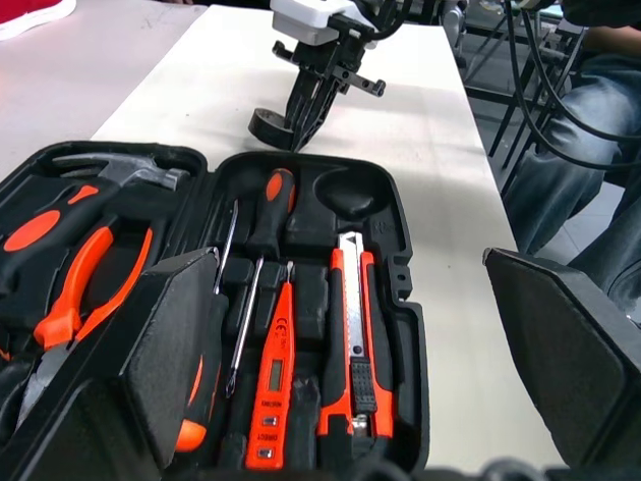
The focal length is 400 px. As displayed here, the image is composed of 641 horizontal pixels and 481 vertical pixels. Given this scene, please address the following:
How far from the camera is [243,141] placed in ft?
1.23

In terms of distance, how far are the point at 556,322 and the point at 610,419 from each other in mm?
18

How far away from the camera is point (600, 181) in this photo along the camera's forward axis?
0.86 meters

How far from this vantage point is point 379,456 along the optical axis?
0.18m

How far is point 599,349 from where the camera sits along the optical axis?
0.208 feet

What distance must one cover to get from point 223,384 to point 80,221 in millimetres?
146

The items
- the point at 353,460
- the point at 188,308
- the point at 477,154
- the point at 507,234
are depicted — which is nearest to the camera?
the point at 188,308

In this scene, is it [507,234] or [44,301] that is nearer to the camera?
[44,301]

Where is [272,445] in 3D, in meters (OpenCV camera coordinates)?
(-0.022, 0.092, 0.179)

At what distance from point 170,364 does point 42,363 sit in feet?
0.54

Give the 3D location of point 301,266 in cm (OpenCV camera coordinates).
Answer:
(-1.2, 1.6, 25.3)

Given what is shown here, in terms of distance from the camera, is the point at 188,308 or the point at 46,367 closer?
the point at 188,308

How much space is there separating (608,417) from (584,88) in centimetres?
117.7

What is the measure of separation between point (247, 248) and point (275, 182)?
68 mm

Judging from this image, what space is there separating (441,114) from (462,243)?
0.21 metres

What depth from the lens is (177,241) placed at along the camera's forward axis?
9.83 inches

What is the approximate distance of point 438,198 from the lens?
34.7 centimetres

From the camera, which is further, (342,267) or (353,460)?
(342,267)

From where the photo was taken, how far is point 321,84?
1.104 feet

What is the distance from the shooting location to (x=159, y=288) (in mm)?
72

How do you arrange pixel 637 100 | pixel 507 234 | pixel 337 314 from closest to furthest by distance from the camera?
pixel 337 314
pixel 507 234
pixel 637 100

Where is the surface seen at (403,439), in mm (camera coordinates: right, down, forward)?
(39, 95, 190)

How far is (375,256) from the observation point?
0.27 meters
